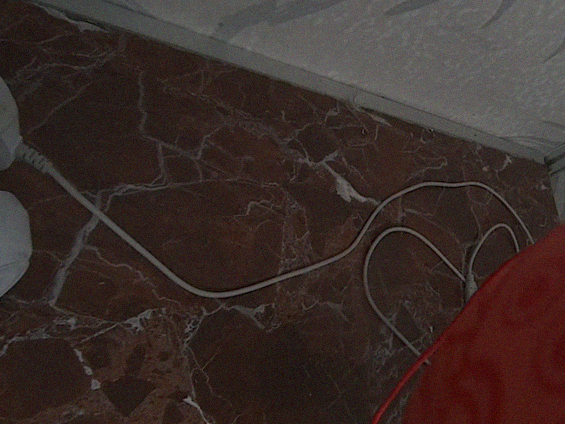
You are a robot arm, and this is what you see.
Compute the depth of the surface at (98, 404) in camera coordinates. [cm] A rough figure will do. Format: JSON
{"estimate_cm": 35}
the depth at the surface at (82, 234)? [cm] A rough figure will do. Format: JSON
{"estimate_cm": 38}
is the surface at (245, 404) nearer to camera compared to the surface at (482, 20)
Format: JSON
{"estimate": true}
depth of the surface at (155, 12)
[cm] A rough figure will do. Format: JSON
{"estimate_cm": 49}
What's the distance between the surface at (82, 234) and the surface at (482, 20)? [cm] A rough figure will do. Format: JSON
{"estimate_cm": 43}
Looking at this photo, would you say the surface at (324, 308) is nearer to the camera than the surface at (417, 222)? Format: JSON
{"estimate": true}
